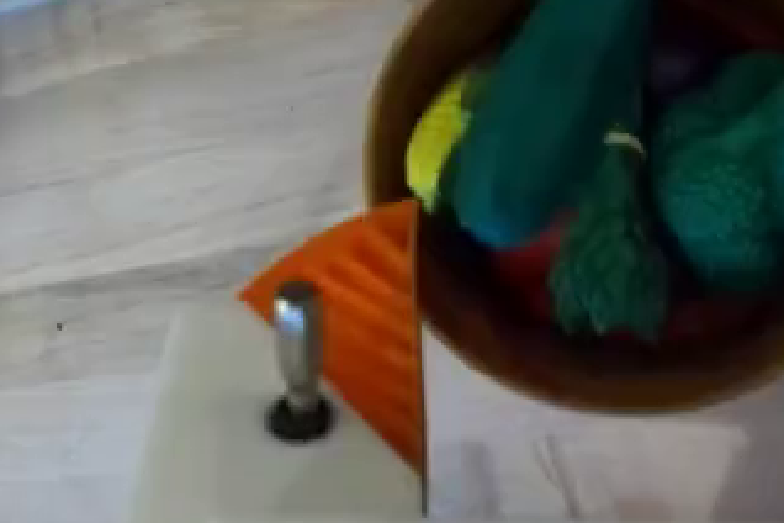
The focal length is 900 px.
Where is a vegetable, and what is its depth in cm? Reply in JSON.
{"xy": [553, 94], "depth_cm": 24.1}
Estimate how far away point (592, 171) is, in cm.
25.4
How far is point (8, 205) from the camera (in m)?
0.432
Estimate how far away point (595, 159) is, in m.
0.255
